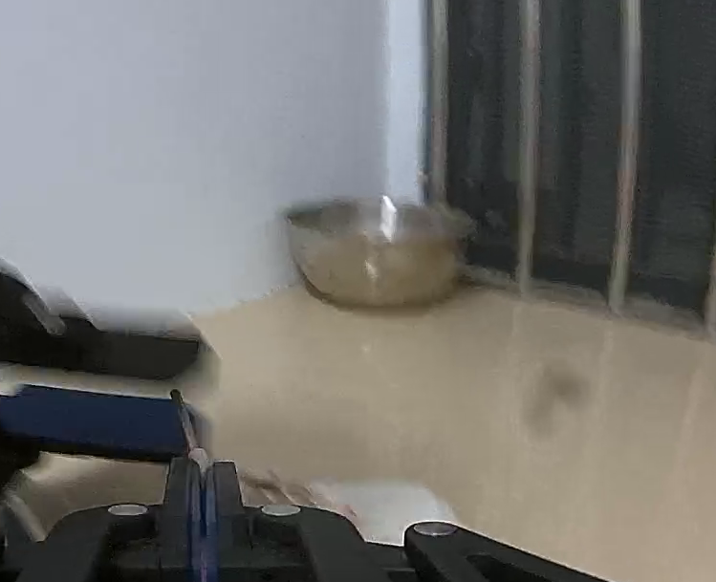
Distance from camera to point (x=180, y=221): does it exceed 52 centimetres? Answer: yes
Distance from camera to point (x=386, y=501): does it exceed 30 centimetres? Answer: yes
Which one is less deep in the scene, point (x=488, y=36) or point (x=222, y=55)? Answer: point (x=222, y=55)
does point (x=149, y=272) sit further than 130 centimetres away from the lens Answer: no
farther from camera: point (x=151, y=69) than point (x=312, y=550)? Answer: yes
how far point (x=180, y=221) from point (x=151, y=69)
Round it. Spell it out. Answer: seventeen centimetres
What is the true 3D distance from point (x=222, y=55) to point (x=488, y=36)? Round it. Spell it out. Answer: thirty-seven centimetres
